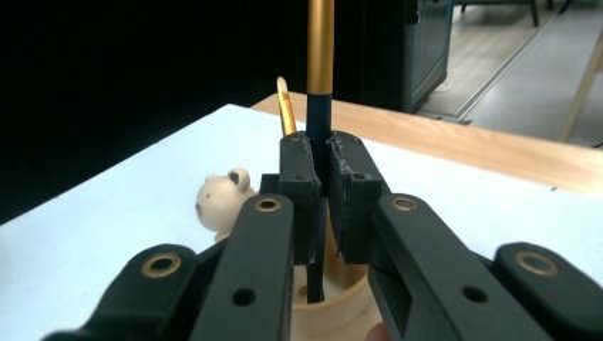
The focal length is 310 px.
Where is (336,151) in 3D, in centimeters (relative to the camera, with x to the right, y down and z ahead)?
(1.1, -0.6, 9.6)

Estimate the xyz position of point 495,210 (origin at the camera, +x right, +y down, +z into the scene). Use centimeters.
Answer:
(13.9, 2.9, 21.9)

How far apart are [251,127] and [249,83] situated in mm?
936

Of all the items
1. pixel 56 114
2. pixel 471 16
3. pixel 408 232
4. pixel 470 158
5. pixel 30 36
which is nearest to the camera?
pixel 408 232

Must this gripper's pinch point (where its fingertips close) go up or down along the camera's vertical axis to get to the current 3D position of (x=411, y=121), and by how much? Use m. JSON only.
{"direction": "up", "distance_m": 0.066}

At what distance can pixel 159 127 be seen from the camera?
38.19 inches

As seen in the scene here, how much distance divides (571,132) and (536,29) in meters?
1.668

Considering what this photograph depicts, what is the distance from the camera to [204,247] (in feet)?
0.787

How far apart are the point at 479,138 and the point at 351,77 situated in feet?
3.416

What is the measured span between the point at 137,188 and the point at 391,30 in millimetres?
1173

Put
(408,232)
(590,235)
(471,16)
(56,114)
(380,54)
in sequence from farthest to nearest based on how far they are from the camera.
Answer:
(471,16) → (380,54) → (56,114) → (590,235) → (408,232)

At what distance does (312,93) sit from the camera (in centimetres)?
9.7

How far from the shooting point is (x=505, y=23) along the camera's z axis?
265.9 centimetres

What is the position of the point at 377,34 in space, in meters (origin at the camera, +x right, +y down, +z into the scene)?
(0.302, -0.532, 1.210)

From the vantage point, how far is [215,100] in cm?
113.9

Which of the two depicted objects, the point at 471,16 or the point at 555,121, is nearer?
the point at 555,121

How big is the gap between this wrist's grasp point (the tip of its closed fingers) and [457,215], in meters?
0.153

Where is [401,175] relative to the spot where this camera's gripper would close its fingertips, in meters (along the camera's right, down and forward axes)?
(0.078, -0.002, 0.154)

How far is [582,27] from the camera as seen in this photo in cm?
221.8

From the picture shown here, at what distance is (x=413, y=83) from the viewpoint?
4.809ft

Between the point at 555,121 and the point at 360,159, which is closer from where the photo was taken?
the point at 360,159

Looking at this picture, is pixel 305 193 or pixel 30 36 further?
pixel 30 36

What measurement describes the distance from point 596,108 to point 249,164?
1824 mm

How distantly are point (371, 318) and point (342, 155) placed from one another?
7.6 centimetres

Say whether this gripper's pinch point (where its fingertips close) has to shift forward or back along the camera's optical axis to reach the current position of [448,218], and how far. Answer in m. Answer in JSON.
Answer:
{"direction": "forward", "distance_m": 0.108}

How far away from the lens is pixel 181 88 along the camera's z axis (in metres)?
1.003

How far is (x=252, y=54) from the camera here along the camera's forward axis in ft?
4.080
